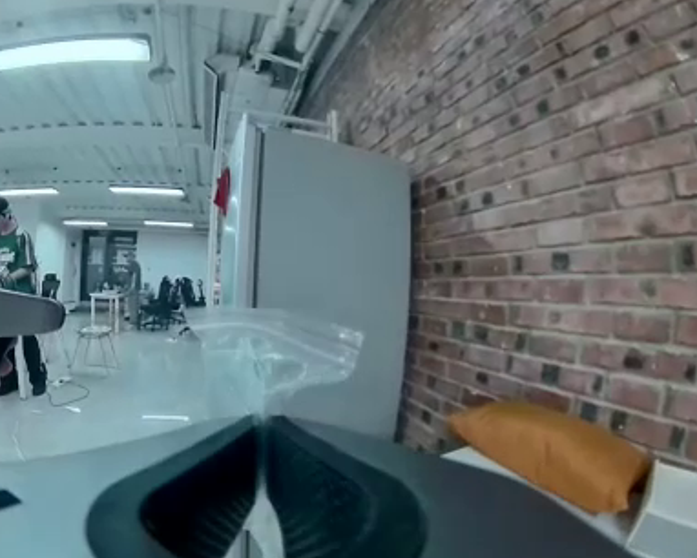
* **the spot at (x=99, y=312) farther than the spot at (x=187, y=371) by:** 0.60m
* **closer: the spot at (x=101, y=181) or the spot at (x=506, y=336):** The spot at (x=506, y=336)
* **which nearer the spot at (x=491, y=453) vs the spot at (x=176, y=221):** The spot at (x=491, y=453)
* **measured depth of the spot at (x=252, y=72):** 1.57m
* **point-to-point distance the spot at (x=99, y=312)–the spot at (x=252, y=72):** 4.23m
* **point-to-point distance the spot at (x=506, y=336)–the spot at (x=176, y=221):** 4.21m
